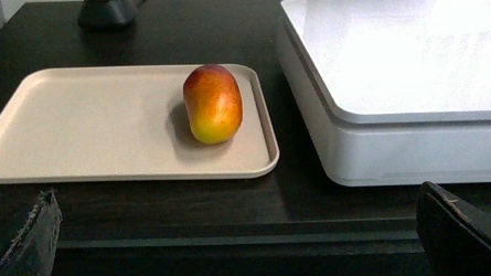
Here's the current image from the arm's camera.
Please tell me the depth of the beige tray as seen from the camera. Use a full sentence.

Measured from the camera, the beige tray is 19.1in away.

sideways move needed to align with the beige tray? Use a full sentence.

Centering the tool tip on the beige tray calls for a sideways translation of 4.9in to the left.

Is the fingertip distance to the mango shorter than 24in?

yep

